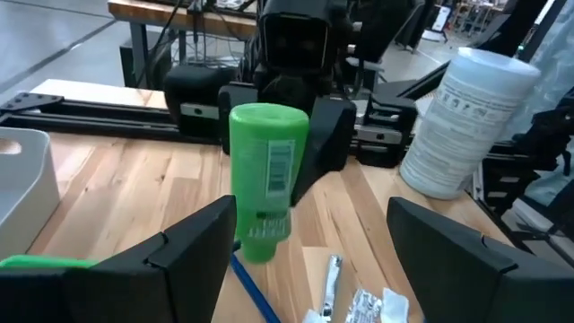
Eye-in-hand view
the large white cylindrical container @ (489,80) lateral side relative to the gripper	Right.
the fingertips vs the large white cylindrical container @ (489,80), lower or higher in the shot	Lower.
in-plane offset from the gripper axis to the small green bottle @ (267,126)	Left 0.8 inches, then up 1.1 inches.
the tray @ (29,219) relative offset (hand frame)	Left 10.1 inches, then down 3.4 inches, then forward 5.5 inches.
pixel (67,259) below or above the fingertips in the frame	Below.
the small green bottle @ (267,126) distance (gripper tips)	1.8 inches.
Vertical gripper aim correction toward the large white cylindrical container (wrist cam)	Up.
